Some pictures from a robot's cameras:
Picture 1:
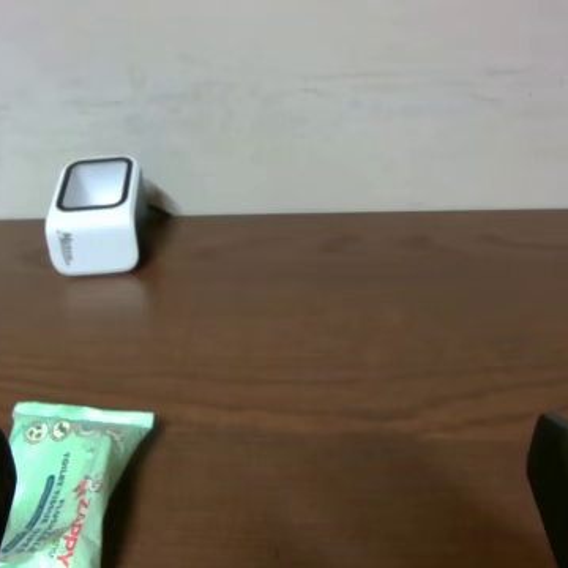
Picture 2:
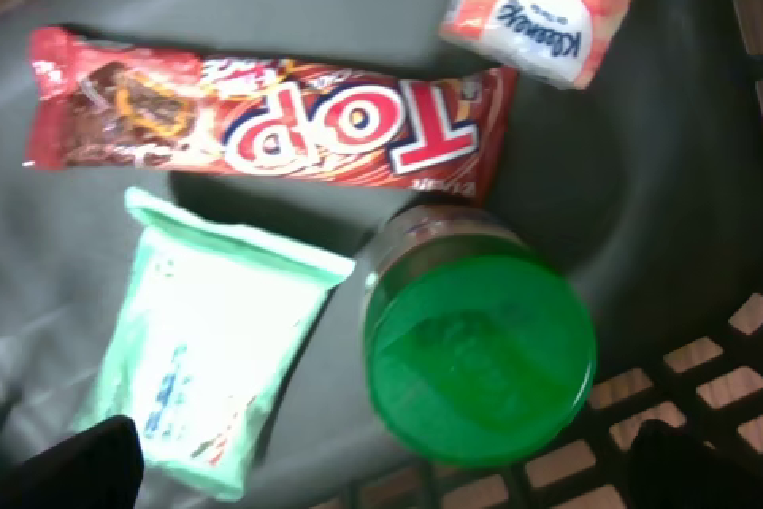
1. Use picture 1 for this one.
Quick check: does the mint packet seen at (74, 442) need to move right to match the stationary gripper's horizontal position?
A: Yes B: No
A
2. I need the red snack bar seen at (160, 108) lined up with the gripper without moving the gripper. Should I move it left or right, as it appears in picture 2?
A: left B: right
B
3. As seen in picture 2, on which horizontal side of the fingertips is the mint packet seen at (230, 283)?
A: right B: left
B
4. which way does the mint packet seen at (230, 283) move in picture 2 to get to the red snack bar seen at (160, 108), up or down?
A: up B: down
A
